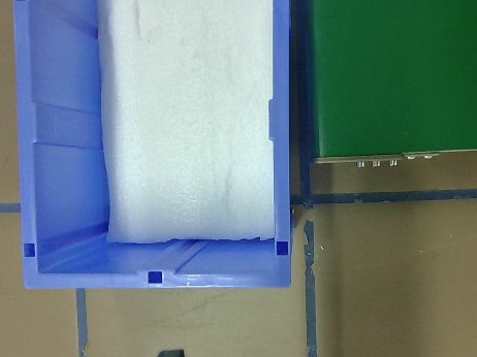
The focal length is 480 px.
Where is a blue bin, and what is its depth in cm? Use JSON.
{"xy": [66, 250], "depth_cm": 39.9}
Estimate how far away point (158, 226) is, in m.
0.46
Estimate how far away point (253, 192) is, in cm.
45.6
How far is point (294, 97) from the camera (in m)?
0.47
